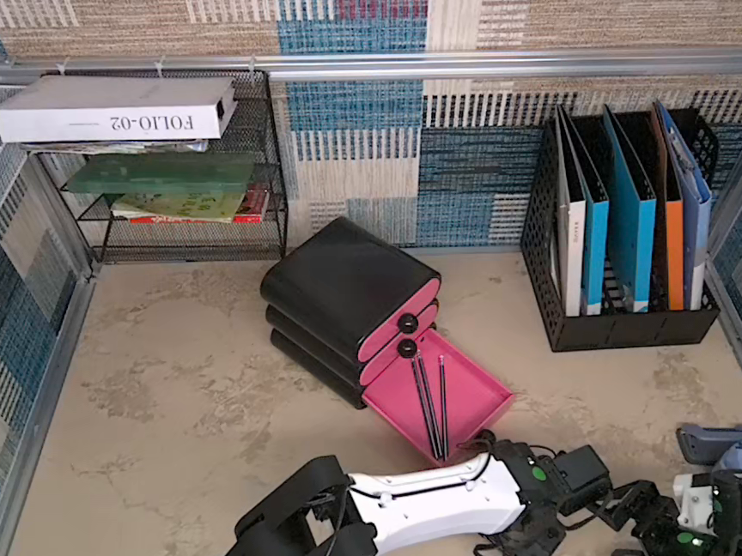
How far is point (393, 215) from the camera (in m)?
1.21
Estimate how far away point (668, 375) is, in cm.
105.9
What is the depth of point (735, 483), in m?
0.62
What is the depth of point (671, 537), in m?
0.69
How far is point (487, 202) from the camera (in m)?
1.20
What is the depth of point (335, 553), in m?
0.50
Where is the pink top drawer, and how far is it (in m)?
(407, 311), 0.924 m
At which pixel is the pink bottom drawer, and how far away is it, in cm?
(475, 395), 101.9 cm
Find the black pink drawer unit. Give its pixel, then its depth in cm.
(367, 332), 88.5 cm
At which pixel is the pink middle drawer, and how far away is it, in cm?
(386, 355), 94.8 cm
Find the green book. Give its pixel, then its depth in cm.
(111, 177), 100.0 cm
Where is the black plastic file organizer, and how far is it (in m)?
(608, 243), 0.920 m
